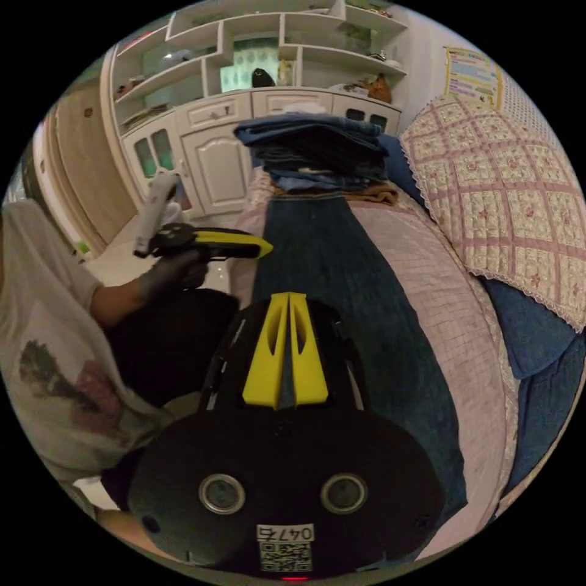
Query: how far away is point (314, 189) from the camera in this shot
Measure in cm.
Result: around 57.9cm
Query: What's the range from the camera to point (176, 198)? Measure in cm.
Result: around 138.1cm
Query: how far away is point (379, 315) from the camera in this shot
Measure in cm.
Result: around 31.1cm
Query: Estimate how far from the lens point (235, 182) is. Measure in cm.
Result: around 136.4cm
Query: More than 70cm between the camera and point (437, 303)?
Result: no
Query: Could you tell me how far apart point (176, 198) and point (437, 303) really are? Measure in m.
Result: around 2.176m
